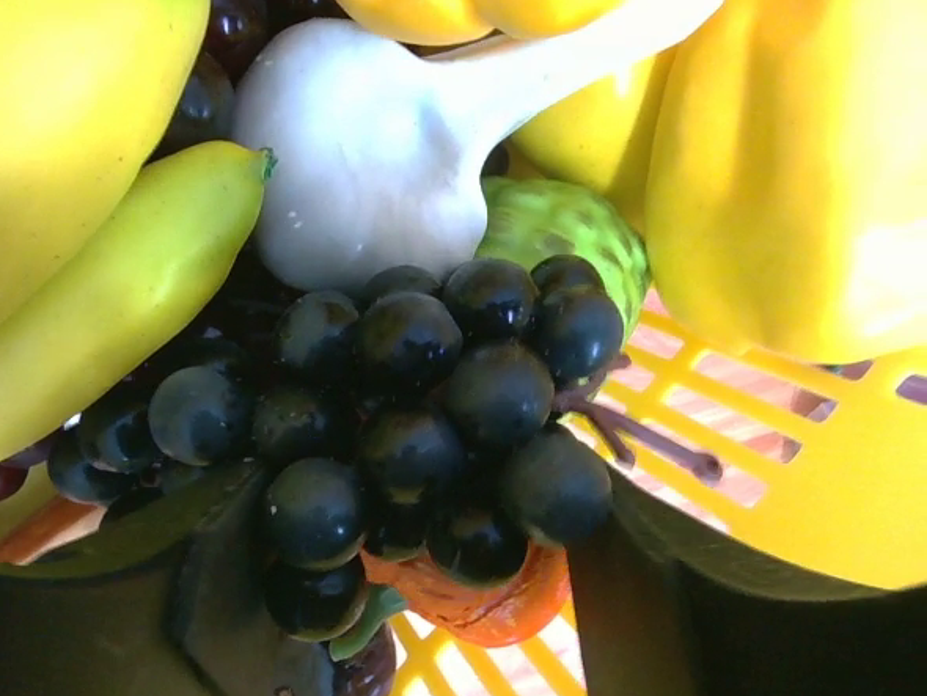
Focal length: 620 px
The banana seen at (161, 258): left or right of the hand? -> Easy: left.
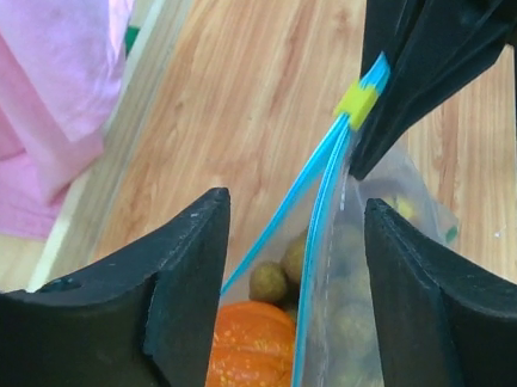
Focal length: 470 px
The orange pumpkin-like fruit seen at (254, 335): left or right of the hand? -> Easy: left.
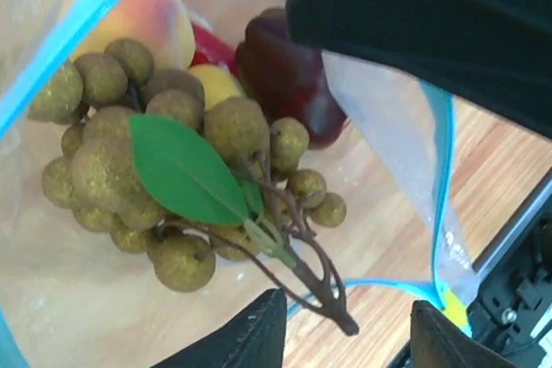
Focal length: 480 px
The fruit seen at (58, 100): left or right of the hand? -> Easy: left.
